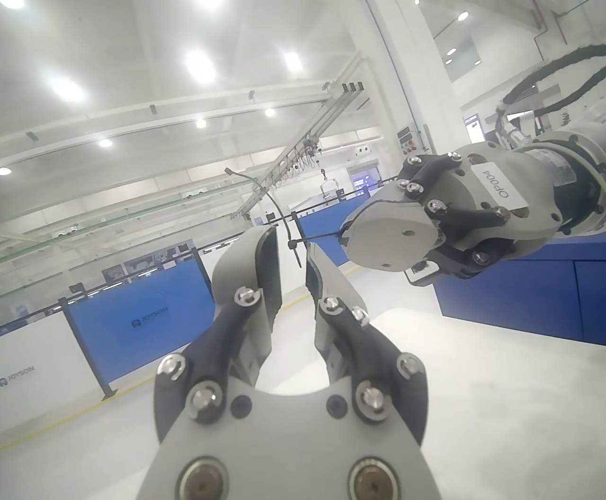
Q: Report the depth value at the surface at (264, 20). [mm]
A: 3621 mm
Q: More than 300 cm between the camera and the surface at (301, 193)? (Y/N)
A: Y
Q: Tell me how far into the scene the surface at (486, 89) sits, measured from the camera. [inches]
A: 192.6 in
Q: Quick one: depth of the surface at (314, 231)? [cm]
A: 344.0 cm
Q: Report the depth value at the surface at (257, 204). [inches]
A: 228.9 in
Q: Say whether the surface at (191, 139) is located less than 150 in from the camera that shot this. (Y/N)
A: N
